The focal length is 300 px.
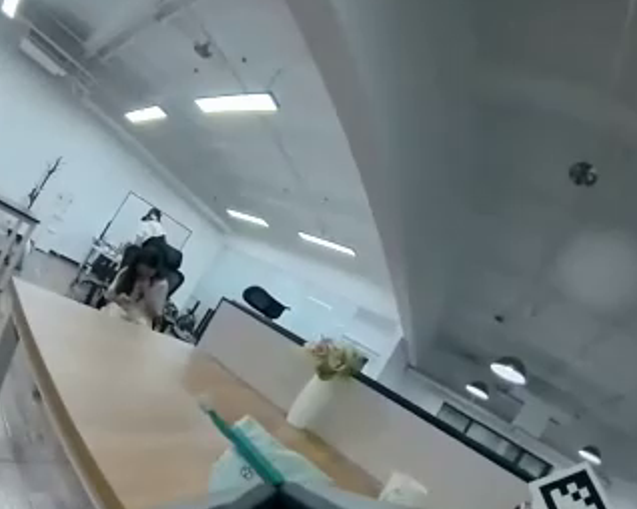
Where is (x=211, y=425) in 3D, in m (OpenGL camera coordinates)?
(-0.202, -0.322, -0.486)

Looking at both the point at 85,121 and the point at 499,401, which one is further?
the point at 499,401

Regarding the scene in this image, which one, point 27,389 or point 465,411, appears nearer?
point 27,389

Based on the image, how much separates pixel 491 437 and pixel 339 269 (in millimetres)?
4511

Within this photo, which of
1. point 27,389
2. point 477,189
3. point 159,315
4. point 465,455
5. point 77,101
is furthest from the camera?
point 77,101

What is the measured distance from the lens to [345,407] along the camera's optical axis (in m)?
0.891

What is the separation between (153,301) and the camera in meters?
1.928

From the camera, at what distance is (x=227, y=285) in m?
5.717

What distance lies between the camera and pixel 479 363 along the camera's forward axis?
5798 millimetres

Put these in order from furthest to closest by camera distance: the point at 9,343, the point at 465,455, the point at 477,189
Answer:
the point at 477,189 → the point at 465,455 → the point at 9,343

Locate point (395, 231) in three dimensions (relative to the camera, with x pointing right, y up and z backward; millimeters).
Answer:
(629, 198, -2533)

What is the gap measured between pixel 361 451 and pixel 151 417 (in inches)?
27.24

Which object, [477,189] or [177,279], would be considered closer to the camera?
[177,279]

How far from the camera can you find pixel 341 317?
540.3cm

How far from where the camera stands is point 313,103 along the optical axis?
11.922 feet

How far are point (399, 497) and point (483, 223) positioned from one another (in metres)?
3.827

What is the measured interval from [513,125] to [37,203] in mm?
6236

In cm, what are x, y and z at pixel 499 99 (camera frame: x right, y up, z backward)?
(154.2, 138.3, -244.2)

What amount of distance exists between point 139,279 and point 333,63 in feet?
5.630

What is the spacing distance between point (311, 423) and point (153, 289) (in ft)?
5.198

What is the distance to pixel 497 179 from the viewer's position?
315.2 centimetres

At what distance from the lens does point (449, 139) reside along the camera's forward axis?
8.542ft

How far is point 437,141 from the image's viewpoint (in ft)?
7.992
